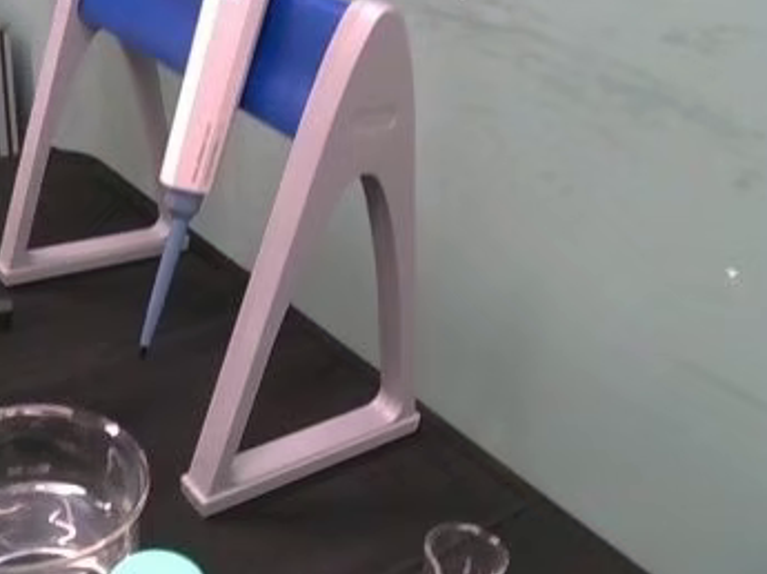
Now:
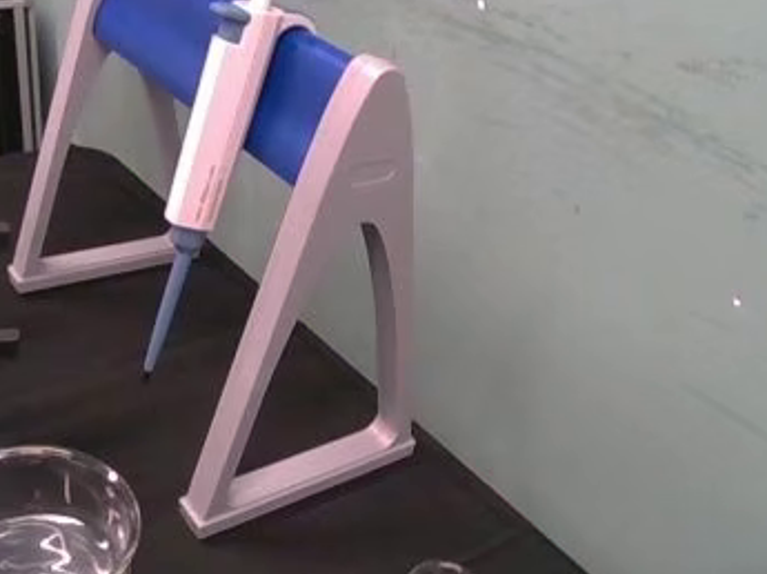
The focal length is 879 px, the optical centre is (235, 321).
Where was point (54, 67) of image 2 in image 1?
[33, 80]
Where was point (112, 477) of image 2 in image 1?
[115, 431]
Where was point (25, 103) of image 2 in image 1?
[2, 125]
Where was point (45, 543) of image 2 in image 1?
[48, 518]
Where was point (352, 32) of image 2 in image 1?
hidden
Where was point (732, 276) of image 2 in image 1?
[727, 247]
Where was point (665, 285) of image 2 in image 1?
[659, 261]
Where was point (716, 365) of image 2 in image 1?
[715, 339]
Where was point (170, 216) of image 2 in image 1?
[164, 185]
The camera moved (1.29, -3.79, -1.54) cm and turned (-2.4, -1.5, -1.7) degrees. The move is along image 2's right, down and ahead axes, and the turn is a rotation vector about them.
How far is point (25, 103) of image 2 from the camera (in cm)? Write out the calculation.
Match in image 1: (2, 125)
Lens distortion: small
With the camera's turn undone = (2, 125) rotated by (2.4, 1.5, 1.7) degrees = (31, 81)
Shift in y = 81 - 103 = -22 px
Pixels from centre = 81 - 321 = -240 px
Depth = (focal length · move down - pixels from centre · move ahead) / shift = (879 · (-3.79) - (-240) · (-1.54)) / (-22) = (-3331.41 - 369.6) / (-22) = -3701.01 / (-22) = 168.2 cm
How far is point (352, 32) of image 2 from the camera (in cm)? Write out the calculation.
Match in image 1: hidden, so can't triangulate
Depth ≈ 94.1 cm
